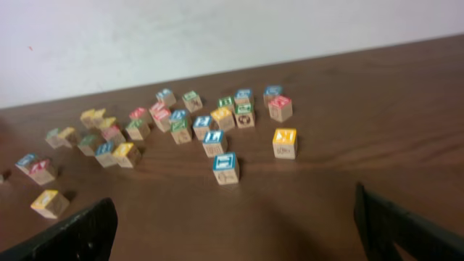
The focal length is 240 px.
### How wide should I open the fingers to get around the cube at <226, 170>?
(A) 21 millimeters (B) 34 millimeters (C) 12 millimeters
B

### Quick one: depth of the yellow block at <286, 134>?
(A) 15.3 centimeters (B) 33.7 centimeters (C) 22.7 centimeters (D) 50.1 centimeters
B

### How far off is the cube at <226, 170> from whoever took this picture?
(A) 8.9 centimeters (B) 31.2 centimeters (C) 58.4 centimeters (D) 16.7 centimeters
B

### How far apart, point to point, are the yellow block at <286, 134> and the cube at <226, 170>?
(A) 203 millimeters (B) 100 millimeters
B

